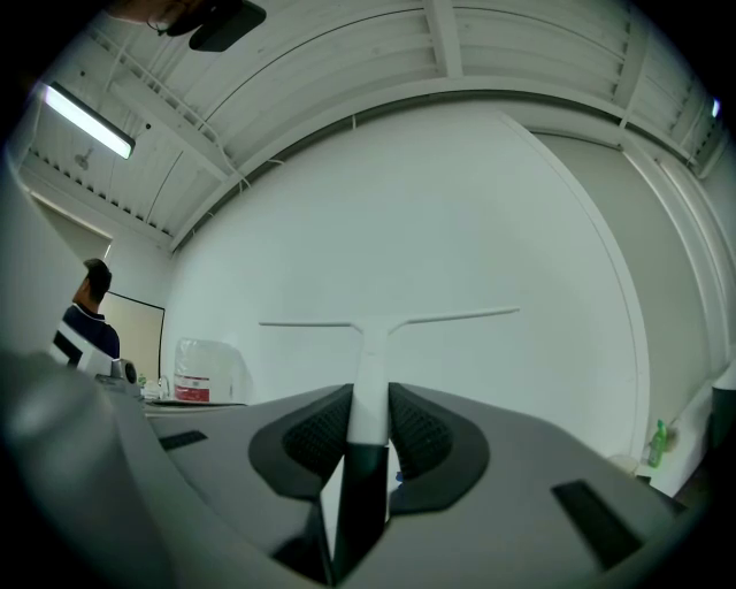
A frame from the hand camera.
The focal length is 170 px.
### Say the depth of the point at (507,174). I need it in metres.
0.489 m

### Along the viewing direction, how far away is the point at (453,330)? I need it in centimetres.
42.5 cm

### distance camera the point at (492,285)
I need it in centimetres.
41.9 cm

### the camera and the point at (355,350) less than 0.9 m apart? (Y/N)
Y

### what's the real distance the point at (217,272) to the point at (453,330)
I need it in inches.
55.4 in

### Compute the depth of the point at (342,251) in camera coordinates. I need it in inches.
24.6 in

